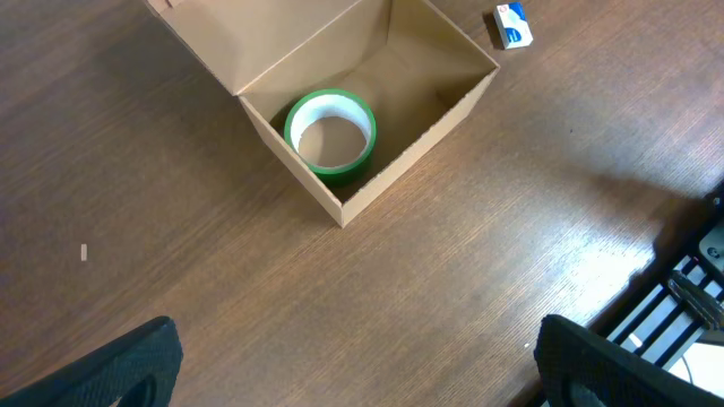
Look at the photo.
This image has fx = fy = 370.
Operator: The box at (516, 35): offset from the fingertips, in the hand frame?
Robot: Right 18.1 centimeters, up 6.1 centimeters and forward 40.5 centimeters
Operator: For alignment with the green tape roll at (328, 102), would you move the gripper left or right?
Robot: Left
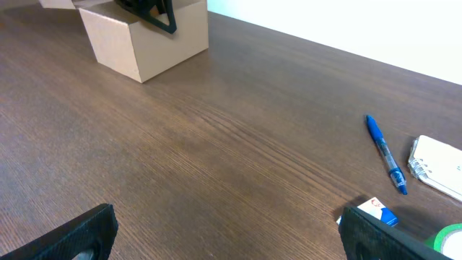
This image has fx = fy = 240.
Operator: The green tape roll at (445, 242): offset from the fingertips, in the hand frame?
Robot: Right 17.3 centimeters, down 8.9 centimeters and forward 6.2 centimeters
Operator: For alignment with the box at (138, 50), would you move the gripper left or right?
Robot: Left
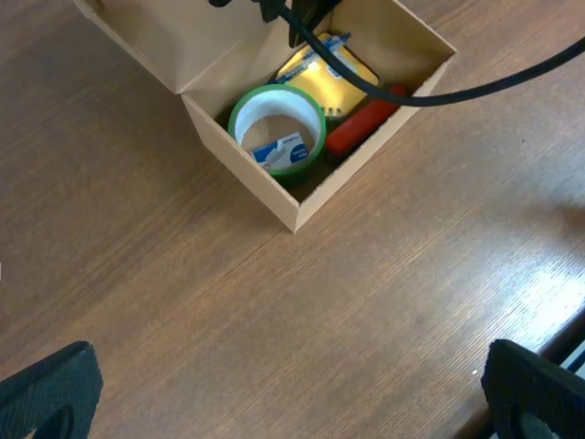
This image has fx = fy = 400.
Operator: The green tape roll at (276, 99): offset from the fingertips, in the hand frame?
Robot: Left 2.1 centimeters, up 0.8 centimeters and forward 32.7 centimeters
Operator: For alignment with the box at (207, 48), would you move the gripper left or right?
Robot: Left
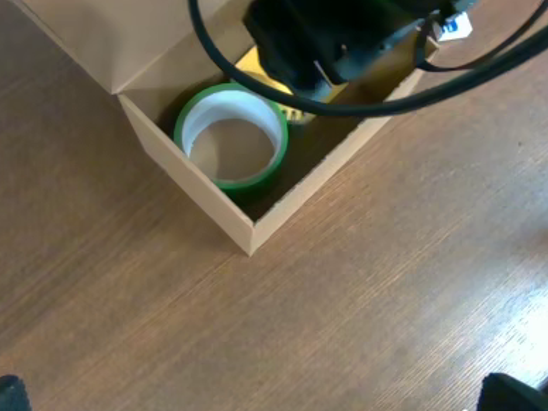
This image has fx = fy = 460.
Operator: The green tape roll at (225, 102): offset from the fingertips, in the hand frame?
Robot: Left 2.9 centimeters, up 0.3 centimeters and forward 32.6 centimeters
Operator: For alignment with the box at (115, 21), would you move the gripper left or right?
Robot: Left
